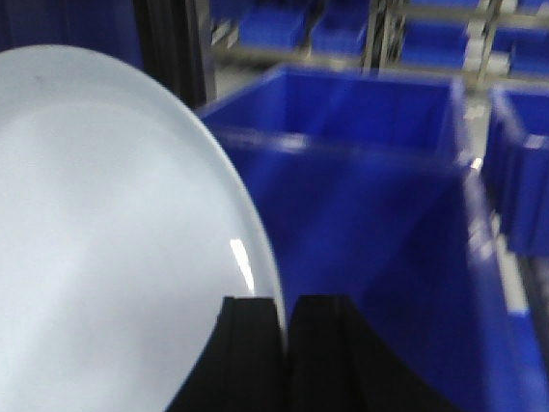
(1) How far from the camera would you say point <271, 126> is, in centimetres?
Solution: ~88.3 centimeters
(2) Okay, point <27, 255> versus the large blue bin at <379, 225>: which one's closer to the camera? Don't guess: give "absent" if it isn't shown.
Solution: point <27, 255>
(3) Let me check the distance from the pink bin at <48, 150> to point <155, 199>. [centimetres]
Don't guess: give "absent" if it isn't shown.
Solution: absent
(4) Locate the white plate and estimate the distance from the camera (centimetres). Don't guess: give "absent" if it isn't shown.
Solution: <100, 254>, 17.7 centimeters
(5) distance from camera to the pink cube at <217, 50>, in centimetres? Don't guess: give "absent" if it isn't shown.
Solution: absent
